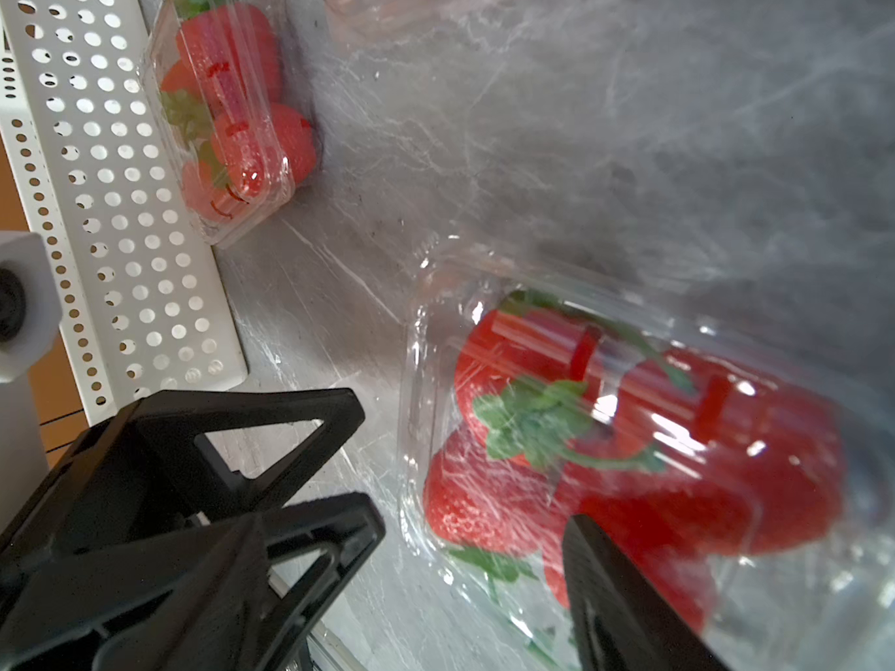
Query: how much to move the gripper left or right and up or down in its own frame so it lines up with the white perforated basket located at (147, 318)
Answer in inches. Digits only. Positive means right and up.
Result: -6.9, -2.2
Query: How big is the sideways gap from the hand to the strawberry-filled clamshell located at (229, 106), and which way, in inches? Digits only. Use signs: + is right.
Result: -3.0
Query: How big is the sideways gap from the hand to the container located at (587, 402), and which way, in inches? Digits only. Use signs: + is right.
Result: +1.5
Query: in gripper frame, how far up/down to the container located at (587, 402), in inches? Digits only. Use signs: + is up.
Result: +0.8
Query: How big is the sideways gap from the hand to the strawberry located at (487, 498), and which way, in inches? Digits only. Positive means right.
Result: +0.8
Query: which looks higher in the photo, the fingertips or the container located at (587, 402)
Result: the container located at (587, 402)
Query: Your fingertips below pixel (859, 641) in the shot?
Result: no
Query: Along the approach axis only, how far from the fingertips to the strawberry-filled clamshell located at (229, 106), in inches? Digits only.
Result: 4.8
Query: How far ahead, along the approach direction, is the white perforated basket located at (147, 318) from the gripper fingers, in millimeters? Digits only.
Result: 182
